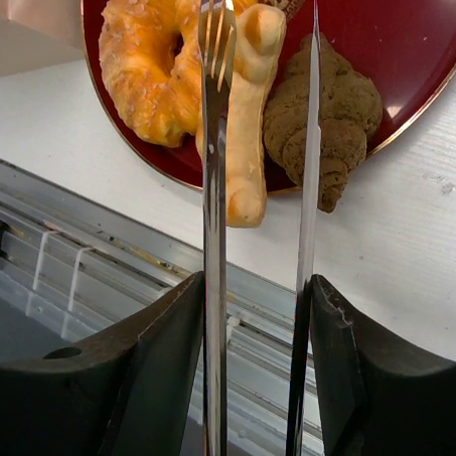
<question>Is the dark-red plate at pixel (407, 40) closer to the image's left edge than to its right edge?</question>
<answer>no</answer>
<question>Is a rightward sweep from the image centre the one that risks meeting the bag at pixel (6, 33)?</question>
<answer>no</answer>
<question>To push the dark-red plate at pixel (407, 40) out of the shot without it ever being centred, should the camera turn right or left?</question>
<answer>left</answer>
